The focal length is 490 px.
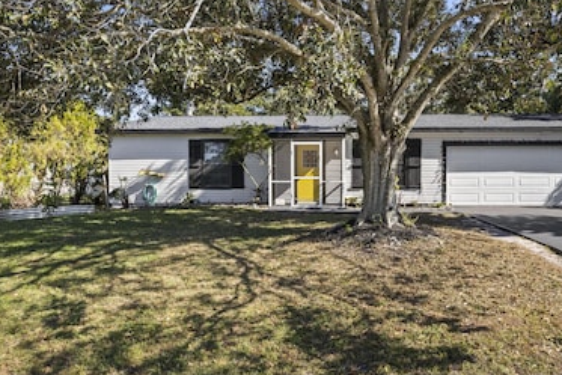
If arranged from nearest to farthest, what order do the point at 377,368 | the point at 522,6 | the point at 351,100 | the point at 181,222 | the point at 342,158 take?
the point at 377,368 < the point at 522,6 < the point at 351,100 < the point at 181,222 < the point at 342,158

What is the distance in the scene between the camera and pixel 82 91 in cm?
633

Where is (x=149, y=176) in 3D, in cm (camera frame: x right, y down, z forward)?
(-437, -35, 1710)

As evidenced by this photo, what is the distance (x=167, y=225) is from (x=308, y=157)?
6528mm

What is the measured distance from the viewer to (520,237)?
906 centimetres

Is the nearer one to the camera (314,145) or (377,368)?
(377,368)

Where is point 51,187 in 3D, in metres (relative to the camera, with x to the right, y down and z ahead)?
(-6.90, 0.01, 15.68)

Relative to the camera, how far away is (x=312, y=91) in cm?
607

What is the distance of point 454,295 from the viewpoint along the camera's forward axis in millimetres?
5541

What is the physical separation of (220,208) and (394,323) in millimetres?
10881

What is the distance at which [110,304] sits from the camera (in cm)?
592

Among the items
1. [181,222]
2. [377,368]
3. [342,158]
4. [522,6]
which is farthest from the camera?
[342,158]

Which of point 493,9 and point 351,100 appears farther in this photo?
point 351,100

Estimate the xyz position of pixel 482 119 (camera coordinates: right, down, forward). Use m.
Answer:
(7.00, -2.34, 16.24)

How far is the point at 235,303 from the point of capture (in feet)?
18.9

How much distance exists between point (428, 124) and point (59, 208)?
1163 centimetres

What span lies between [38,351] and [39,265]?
2.98 m

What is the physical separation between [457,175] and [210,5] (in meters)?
10.8

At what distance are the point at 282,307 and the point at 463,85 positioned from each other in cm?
716

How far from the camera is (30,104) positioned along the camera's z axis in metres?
7.46

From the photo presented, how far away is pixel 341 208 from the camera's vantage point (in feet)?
49.0

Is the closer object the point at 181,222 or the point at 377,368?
the point at 377,368

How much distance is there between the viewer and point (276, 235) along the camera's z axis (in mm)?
9557
